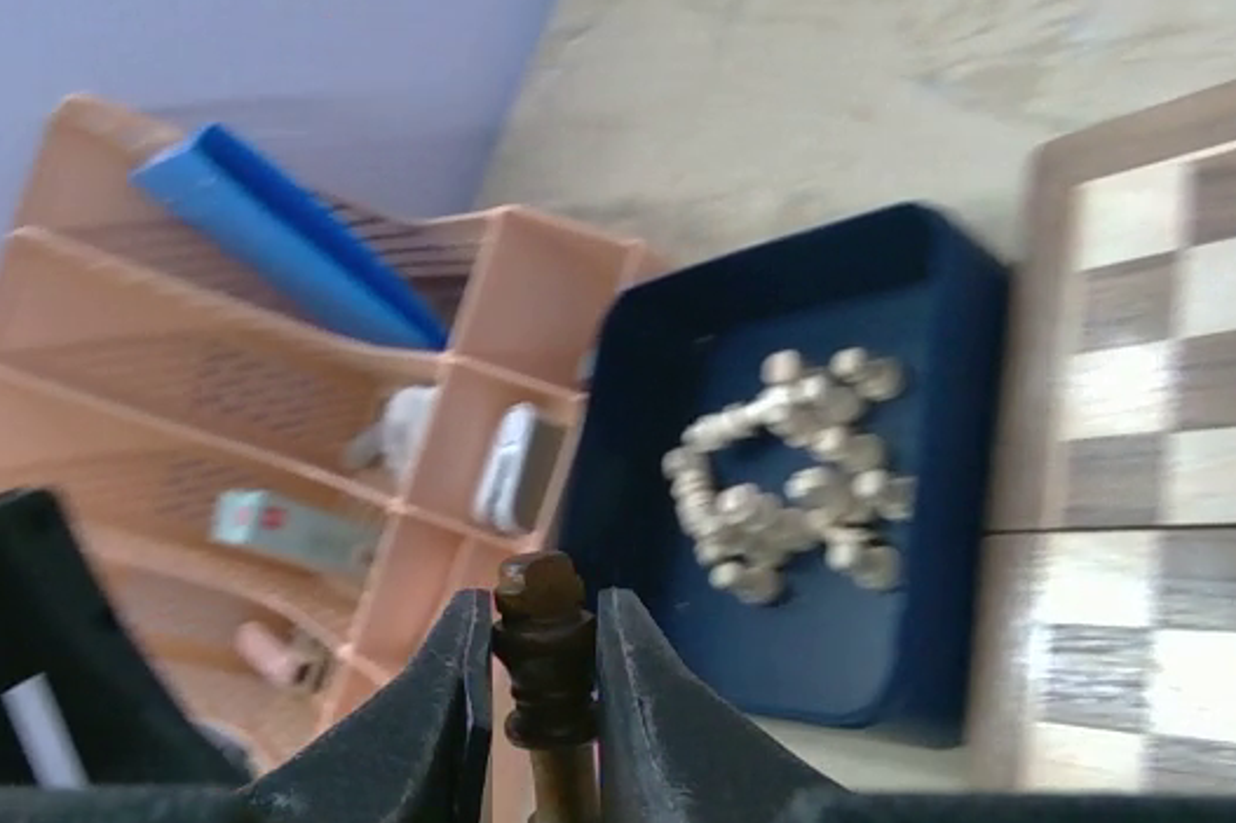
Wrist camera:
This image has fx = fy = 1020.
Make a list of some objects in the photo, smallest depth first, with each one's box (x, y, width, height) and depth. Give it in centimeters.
- dark blue tray: [558, 204, 451, 539]; 40.8 cm
- white plastic object: [471, 403, 68, 132]; 52.5 cm
- white plastic object: [345, 385, 91, 93]; 67.8 cm

